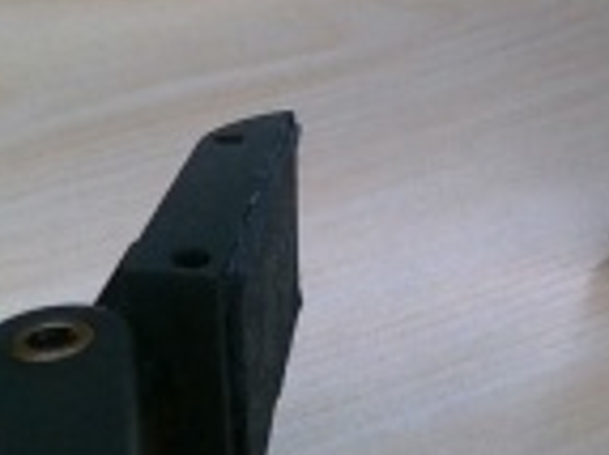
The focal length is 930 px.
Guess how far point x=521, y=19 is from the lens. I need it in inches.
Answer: Maybe 8.7in.
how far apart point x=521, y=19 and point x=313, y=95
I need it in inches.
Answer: Looks like 2.3in.
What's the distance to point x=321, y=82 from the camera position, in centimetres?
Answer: I'd estimate 20.4cm.
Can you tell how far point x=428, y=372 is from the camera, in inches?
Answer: Close to 6.5in.
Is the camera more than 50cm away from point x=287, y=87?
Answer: No
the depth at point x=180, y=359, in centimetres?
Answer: Depth: 8.1cm.
